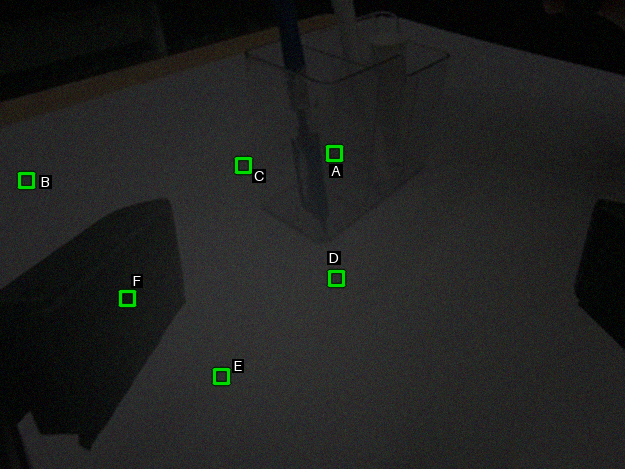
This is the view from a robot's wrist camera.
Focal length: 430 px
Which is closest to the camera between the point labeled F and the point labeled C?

The point labeled F.

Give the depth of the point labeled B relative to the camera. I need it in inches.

Roughly 12.4 in.

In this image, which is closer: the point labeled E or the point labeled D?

The point labeled E.

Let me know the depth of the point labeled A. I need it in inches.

Roughly 8.8 in.

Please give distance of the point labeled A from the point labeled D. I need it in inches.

Roughly 2.8 in.

